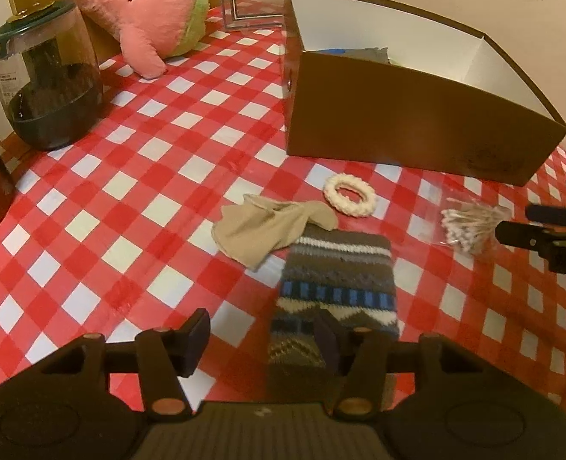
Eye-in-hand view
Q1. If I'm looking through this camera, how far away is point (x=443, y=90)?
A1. 9.4 inches.

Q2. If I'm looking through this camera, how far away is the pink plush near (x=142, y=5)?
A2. 11.7 inches.

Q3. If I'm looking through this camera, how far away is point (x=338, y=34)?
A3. 16.4 inches.

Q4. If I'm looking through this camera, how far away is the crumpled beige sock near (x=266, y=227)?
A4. 9.7 inches.

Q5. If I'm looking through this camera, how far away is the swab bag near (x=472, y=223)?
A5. 11.3 inches.

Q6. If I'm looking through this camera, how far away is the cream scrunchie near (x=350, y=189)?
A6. 11.8 inches.

